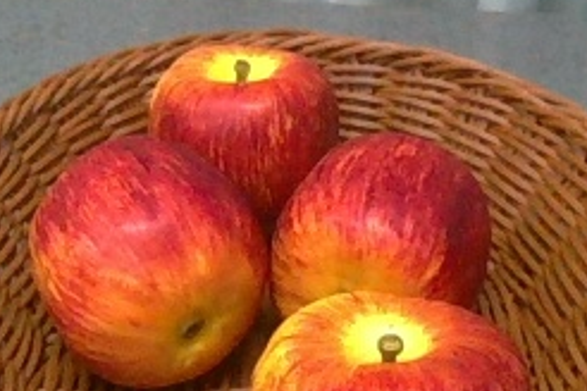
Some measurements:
Would a gripper starting at the left edge of the image have more or less risk of hitting the apple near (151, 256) than one at the right edge?

More.

Suppose the apple gets bumped leftward in the photo. Does that move it toward the centre?

No.

